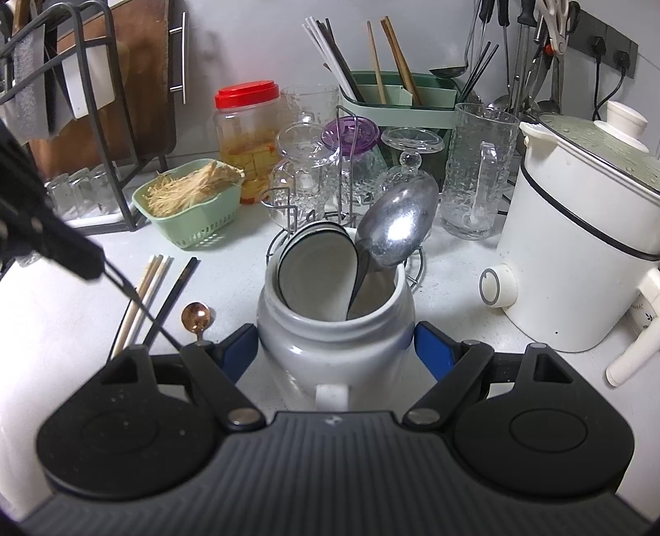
Which is closer to where the photo was taken from, the white electric pot seen at [578, 256] or the white speckled countertop seen at [231, 284]? Answer: The white electric pot.
Give the depth of the copper spoon seen at [196, 315] relative to the camera. Answer: Around 0.270m.
Give me the direct distance from the white mug seen at [334, 329] to the white speckled countertop seen at [231, 284]. Answer: Around 0.224m.
Given the white mug seen at [334, 329] and the red-lidded jar seen at [247, 135], return the one farther from the camera. Answer: The red-lidded jar.
Give me the range from the camera to the point at [341, 21]. Answer: Around 0.350m.
Tell me how far it is between the point at [491, 325] and the red-lidded jar seen at [247, 135]. Answer: Around 0.373m.
How far into the scene is the point at [133, 242], counting from the camera? Answer: Around 0.369m.
